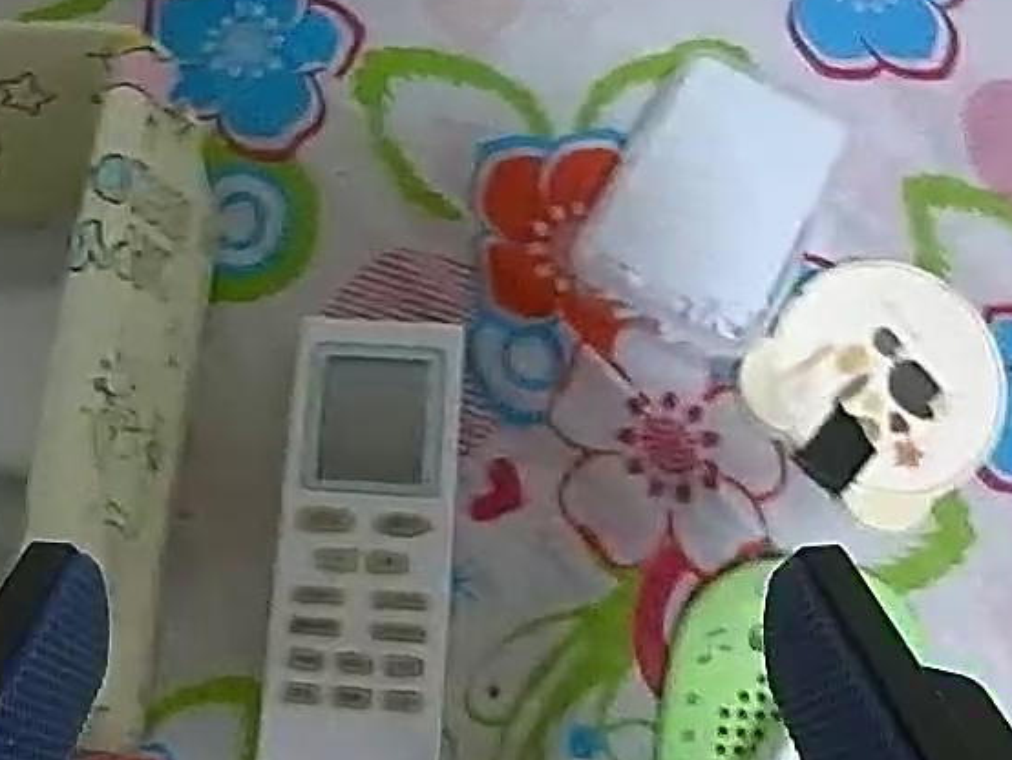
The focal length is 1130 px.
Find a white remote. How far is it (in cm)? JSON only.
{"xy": [364, 519], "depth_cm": 27.6}
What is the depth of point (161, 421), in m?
0.27
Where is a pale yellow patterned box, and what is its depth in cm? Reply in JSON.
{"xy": [125, 302], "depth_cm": 23.3}
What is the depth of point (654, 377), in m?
0.32
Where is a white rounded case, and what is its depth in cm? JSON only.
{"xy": [0, 362], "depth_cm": 28.7}
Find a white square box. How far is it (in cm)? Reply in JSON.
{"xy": [718, 192], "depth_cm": 30.7}
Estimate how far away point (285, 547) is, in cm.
27.4
